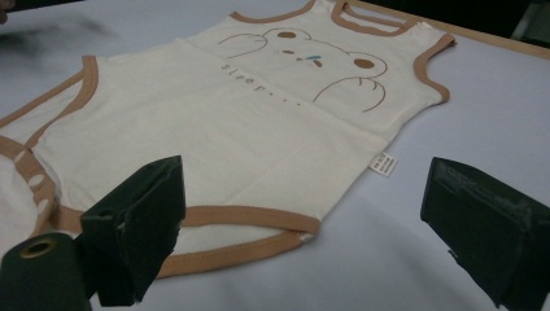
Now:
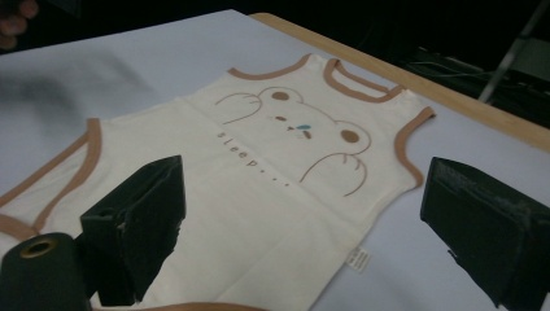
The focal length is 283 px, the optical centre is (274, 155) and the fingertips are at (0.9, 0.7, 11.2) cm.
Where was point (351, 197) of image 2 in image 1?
[370, 112]
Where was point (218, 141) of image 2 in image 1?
[222, 72]
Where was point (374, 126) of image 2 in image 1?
[389, 54]
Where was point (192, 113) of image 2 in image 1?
[194, 51]
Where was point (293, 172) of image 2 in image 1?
[305, 94]
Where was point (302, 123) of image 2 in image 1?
[312, 55]
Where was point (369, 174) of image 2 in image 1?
[388, 92]
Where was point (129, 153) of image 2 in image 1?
[127, 85]
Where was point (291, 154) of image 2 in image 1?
[301, 80]
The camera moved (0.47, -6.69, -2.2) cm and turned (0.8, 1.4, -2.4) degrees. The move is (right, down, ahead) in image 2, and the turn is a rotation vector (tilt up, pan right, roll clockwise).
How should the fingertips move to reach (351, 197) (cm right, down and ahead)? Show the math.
In image 1: (370, 112)
Lens distortion: small
Corrected for the turn = (370, 112) rotated by (-0.8, -1.4, 2.4) degrees = (364, 120)
Disparity in y = 120 - 197 = -77 px
Pixels from centre = 120 - 155 = -35 px
Depth = (focal length × move down - pixels from centre × move ahead) / disparity = (283 × (-6.69) - (-35) × (-2.2)) / (-77) = (-1893.27 - 77) / (-77) = -1970.27 / (-77) = 25.6 cm
Right of the camera = (x - centre x) × depth / focal length = (351 - 274) × 25.6 / 283 = 7.0 cm
Down from the camera = (y - centre y) × depth / focal length = (197 - 155) × 25.6 / 283 = 3.8 cm
From the fingertips = (right, down, depth) - fingertips = (7.0, 3.8, 25.6) - (0.9, 0.7, 11.2) = (6.1, 3.1, 14.4) cm
Would closing now pinch that exact spot? no
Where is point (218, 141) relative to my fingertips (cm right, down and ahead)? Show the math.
In image 1: (222, 72)
Lens distortion: small
Corrected for the turn = (222, 72) rotated by (-0.8, -1.4, 2.4) degrees = (218, 74)
Disparity in y = 74 - 141 = -67 px
Pixels from centre = 74 - 155 = -81 px
Depth = (focal length × move down - pixels from centre × move ahead) / disparity = (283 × (-6.69) - (-81) × (-2.2)) / (-67) = (-1893.27 - 178.2) / (-67) = -2071.47 / (-67) = 30.9 cm
Right of the camera = (x - centre x) × depth / focal length = (218 - 274) × 30.9 / 283 = -6.1 cm
Down from the camera = (y - centre y) × depth / focal length = (141 - 155) × 30.9 / 283 = -1.5 cm
From the fingertips = (right, down, depth) - fingertips = (-6.1, -1.5, 30.9) - (0.9, 0.7, 11.2) = (-7.0, -2.2, 19.7) cm
Would closing now pinch that exact spot? no
